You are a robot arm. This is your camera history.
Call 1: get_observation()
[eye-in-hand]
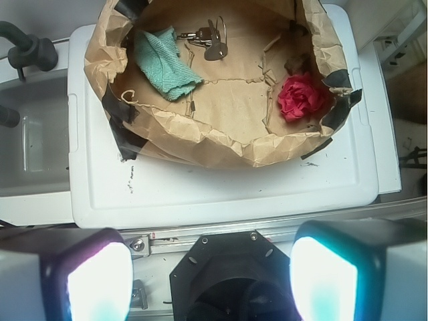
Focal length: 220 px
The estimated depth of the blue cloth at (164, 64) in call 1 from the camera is 296 mm.
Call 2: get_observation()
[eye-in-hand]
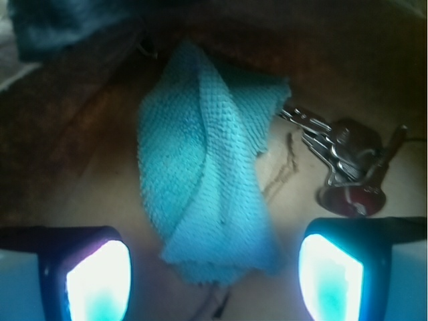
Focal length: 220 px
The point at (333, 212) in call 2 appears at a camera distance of 125 mm.
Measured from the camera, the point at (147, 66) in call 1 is 298 mm away.
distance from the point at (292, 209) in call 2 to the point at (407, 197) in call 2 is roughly 71 mm
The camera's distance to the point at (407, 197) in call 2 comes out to 120 mm.
